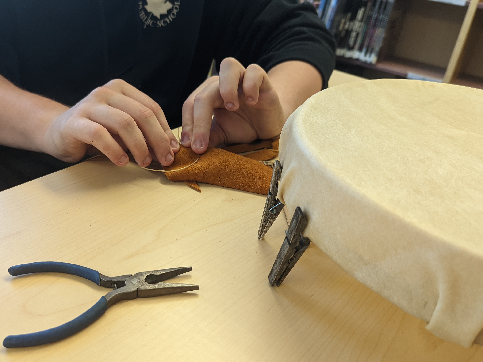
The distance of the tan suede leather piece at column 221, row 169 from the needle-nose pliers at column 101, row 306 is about 18.4 centimeters.
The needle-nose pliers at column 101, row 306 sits 30.9 centimeters from the camera.
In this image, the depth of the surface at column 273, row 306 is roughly 33.1 centimeters.
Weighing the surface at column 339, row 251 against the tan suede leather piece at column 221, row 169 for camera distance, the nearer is the surface at column 339, row 251.
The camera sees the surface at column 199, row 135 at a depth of 45.3 centimeters.
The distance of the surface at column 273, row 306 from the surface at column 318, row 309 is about 3.5 centimeters.
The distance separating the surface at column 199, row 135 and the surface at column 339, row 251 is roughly 22.0 centimeters.
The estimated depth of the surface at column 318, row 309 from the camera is 33.5 centimeters.
